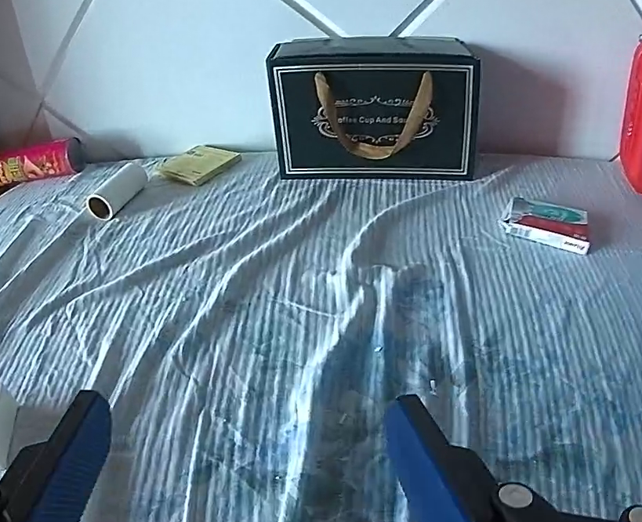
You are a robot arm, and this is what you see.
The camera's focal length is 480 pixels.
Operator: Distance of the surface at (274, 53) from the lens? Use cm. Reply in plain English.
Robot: Along the camera's viewing axis, the surface at (274, 53) is 61.3cm out.
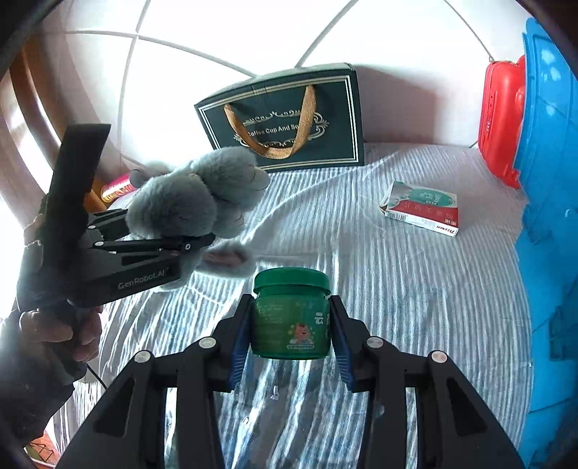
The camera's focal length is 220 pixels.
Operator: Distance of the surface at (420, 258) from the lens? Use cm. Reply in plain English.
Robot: Along the camera's viewing axis, the surface at (420, 258) is 23.5cm out.
